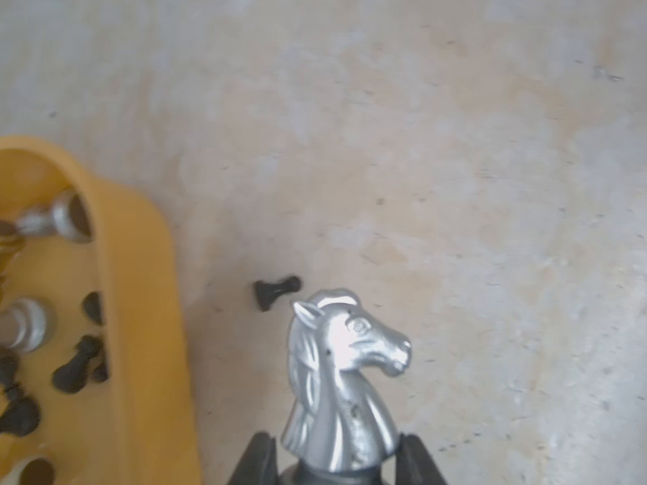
The yellow rounded plastic storage box at [149, 342] sits 11.0 cm from the gripper's fingertips.
The silver knight at [342, 378] sits 2.5 cm from the gripper's fingertips.
